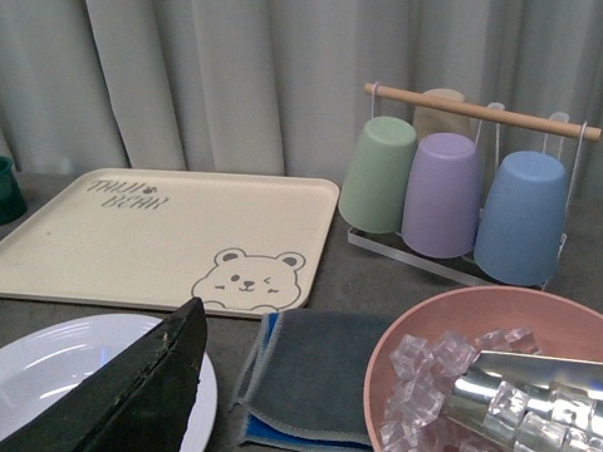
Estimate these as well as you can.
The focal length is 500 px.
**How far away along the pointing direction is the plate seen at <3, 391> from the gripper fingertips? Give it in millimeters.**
Only counting the approach direction, the plate seen at <3, 391> is forward of the fingertip plane by 190 mm.

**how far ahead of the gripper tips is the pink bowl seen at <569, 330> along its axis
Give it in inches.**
Looking down the gripper's axis, the fingertips are behind the pink bowl seen at <569, 330> by 7.8 in.

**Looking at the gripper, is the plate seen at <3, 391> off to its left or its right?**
To grasp the plate seen at <3, 391>, the jaws have to slide left.

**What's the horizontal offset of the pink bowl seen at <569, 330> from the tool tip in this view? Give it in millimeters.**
The side offset from the fingertips to the pink bowl seen at <569, 330> works out to 148 mm to the right.

